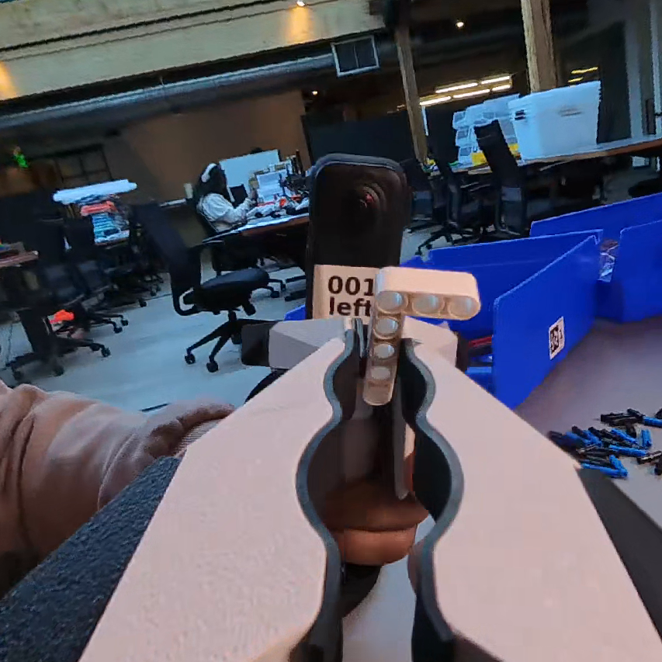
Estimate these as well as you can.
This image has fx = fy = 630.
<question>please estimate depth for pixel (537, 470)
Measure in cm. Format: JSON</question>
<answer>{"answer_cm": 8.9}</answer>
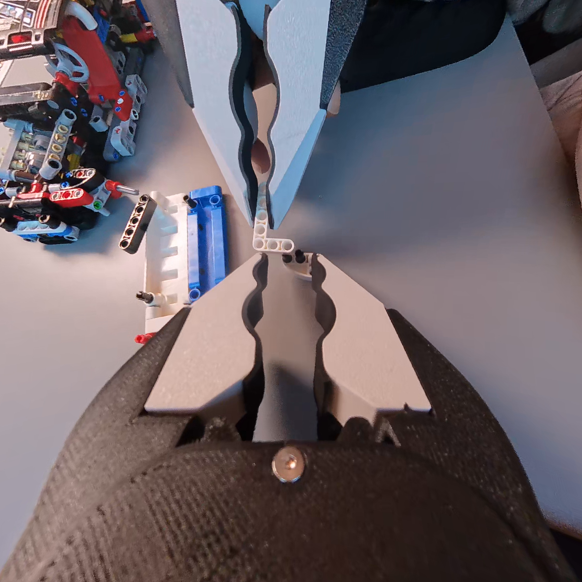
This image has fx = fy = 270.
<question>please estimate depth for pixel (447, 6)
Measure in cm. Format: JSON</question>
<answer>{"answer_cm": 18.3}</answer>
